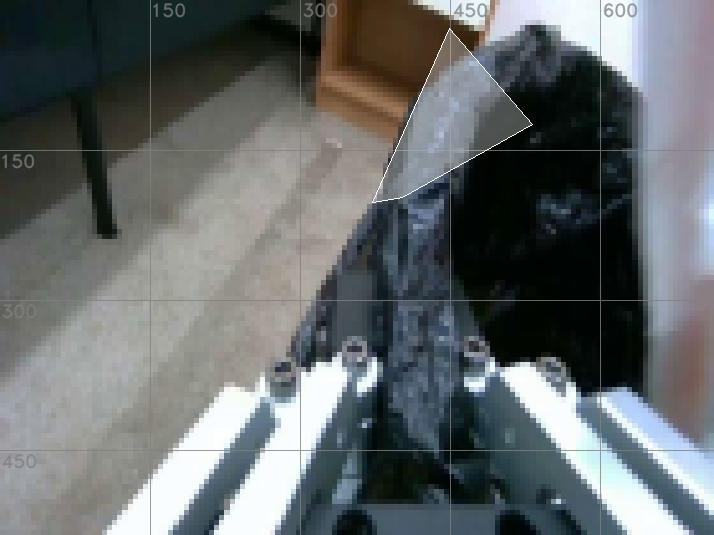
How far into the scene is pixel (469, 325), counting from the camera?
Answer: 0.103 meters.
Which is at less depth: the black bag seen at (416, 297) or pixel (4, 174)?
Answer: The nearer one is the black bag seen at (416, 297).
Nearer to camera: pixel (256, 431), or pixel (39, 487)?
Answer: Pixel (256, 431) is nearer the lens.
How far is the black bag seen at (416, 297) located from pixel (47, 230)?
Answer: About 0.665 meters apart.
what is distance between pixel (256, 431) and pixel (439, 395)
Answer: Just about 0.044 meters.
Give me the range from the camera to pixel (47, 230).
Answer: Around 0.548 meters.
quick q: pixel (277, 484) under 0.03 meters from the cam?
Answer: no
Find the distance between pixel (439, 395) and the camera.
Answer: The camera is 0.090 meters from pixel (439, 395).
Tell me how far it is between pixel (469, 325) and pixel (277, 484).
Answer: Just about 0.062 meters.
